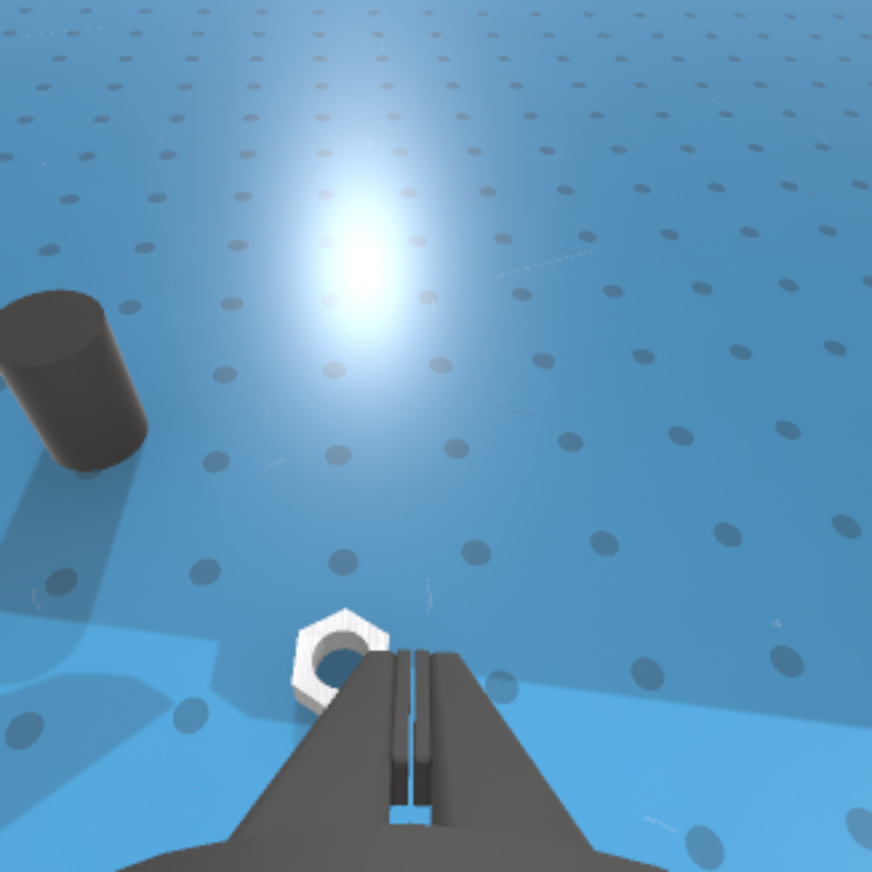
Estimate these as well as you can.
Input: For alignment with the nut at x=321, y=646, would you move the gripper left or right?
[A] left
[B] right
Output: [A] left
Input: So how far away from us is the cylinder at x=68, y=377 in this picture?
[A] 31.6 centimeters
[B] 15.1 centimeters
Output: [B] 15.1 centimeters
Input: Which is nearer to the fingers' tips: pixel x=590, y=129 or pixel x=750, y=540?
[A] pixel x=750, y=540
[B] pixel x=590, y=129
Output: [A] pixel x=750, y=540
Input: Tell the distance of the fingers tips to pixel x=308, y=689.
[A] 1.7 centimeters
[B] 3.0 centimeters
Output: [B] 3.0 centimeters
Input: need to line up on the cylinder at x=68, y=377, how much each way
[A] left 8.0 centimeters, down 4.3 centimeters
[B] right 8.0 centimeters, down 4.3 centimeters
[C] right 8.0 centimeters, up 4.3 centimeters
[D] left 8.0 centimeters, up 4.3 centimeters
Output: [D] left 8.0 centimeters, up 4.3 centimeters
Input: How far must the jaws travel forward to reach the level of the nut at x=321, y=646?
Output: 2.6 centimeters
